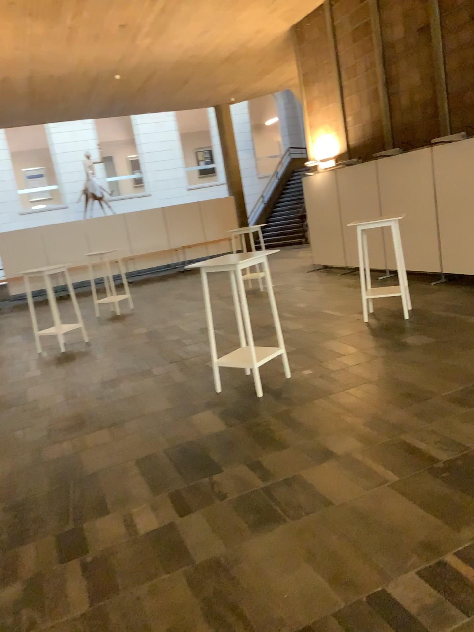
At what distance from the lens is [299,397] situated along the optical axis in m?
4.24

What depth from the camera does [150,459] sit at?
3.60 m

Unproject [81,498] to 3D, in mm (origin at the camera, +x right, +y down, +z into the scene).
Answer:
(-950, 1167, 3234)

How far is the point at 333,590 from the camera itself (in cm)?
215

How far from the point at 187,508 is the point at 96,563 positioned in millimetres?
553

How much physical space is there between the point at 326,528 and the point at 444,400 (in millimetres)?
1638

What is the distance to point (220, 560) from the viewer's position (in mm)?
2453

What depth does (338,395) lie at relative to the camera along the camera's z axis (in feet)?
13.6

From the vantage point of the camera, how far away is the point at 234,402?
4.39 metres

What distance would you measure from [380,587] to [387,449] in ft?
3.78

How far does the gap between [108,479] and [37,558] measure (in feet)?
2.45

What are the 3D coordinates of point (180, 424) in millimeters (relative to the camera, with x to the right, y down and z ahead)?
(-435, 904, 4109)

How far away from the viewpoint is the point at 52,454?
3949 millimetres

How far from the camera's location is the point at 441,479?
9.13 feet

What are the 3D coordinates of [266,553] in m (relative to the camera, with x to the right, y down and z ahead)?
(0.14, 1.13, 2.44)

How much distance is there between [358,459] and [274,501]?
615mm

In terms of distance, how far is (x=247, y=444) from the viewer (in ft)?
11.8
